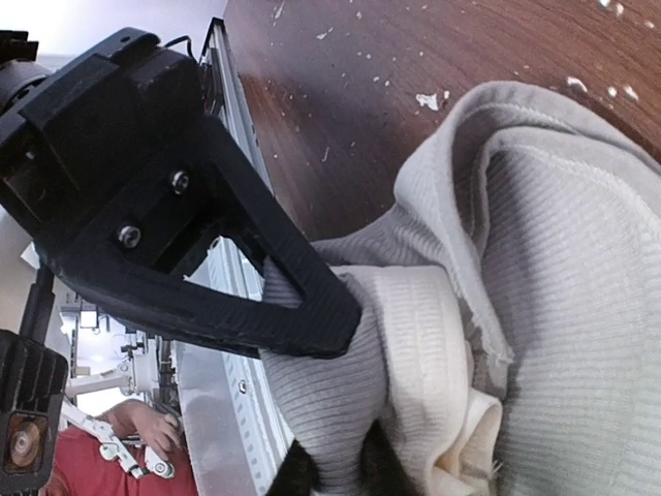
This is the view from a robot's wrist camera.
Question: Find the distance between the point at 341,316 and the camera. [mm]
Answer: approximately 81 mm

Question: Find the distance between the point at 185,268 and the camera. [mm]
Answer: approximately 106 mm

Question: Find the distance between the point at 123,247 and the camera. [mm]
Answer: approximately 80 mm

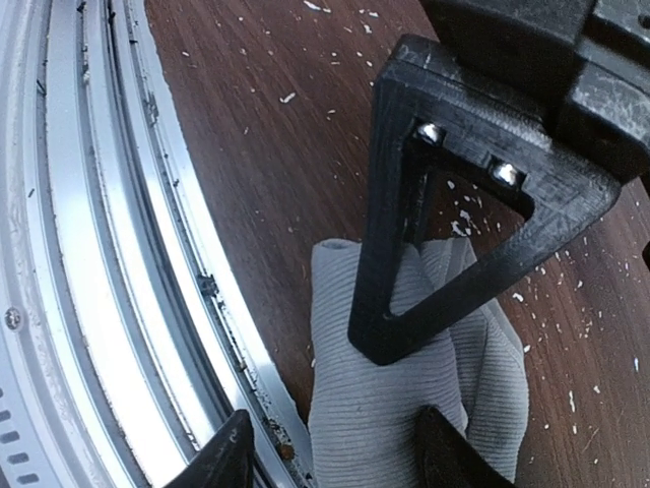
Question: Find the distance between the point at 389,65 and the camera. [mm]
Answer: approximately 79 mm

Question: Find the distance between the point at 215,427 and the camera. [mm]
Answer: approximately 120 mm

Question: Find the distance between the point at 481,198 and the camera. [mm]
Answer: approximately 153 mm

